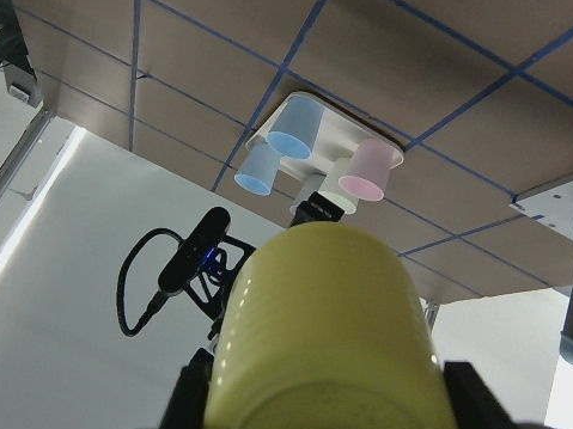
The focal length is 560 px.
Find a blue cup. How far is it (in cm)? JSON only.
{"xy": [293, 134], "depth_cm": 84.3}
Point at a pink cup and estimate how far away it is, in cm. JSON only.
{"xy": [365, 179], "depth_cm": 87.2}
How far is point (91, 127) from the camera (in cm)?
144.4
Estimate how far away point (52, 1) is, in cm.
94.5
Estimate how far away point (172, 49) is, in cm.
92.9
